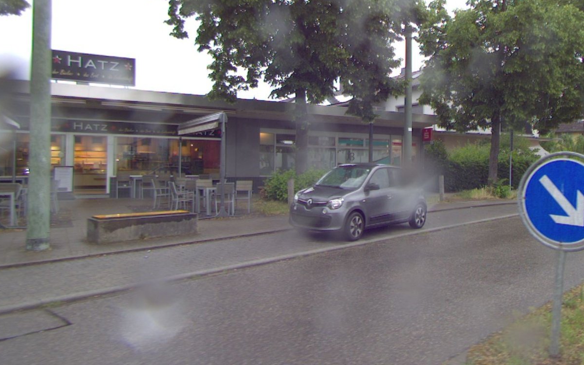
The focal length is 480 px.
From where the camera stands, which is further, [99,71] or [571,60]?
[571,60]

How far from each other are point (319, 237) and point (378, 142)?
51.8ft

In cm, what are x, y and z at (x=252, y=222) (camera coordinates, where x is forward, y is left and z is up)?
(1132, 89, -87)

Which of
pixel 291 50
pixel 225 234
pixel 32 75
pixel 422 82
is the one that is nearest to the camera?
pixel 32 75

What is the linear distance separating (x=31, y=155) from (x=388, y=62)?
11.5 meters

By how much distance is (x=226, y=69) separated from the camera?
16.7 m

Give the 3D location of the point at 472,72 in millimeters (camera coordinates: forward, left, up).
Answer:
(22808, -8920, 5197)

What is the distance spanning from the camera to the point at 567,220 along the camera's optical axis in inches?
129

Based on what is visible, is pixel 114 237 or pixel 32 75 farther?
pixel 114 237

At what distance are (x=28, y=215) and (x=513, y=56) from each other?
17237 millimetres

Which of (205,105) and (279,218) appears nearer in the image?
(279,218)

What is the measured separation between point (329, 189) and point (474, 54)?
41.1 ft

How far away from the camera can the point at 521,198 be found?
353 cm

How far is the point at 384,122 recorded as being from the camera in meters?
24.8

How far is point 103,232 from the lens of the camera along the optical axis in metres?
9.18

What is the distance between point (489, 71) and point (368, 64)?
6.96m

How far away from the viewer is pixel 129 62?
1827cm

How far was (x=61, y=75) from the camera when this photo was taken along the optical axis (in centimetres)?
1718

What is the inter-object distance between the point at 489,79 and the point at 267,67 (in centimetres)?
938

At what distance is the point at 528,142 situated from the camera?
35.6 meters

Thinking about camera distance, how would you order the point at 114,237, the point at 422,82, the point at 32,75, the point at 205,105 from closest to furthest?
the point at 32,75
the point at 114,237
the point at 205,105
the point at 422,82

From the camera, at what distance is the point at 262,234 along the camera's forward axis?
10.1 meters

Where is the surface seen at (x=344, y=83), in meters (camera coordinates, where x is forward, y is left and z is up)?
(15.38, -1.72, 3.09)
